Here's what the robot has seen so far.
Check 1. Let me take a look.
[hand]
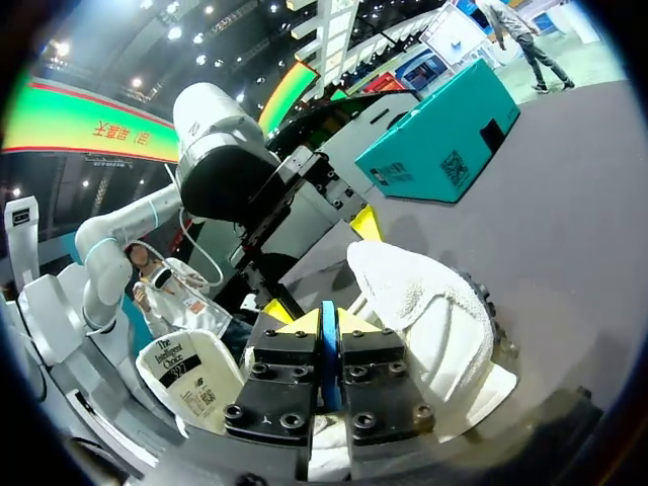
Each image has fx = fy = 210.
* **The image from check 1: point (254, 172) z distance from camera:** 15.9 cm.
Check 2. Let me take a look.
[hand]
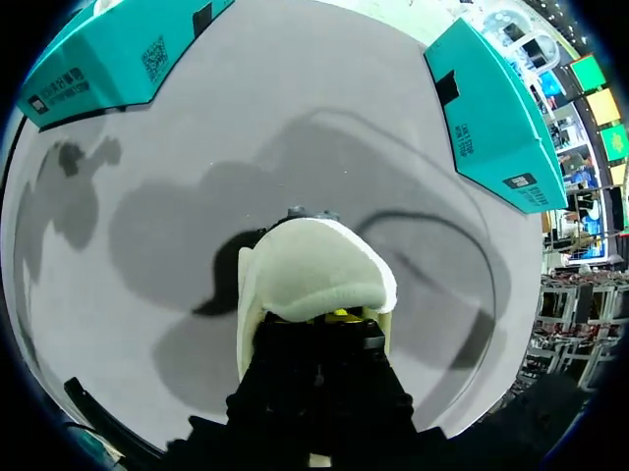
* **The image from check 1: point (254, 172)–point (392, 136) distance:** 22.0 cm.
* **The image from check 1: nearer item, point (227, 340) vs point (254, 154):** Point (254, 154).
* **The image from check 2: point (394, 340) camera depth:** 19.0 cm.
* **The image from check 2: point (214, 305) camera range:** 14.8 cm.
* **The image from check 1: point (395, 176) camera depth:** 42.0 cm.
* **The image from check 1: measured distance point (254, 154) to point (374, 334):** 14.4 cm.
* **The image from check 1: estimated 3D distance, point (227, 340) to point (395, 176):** 139.1 cm.
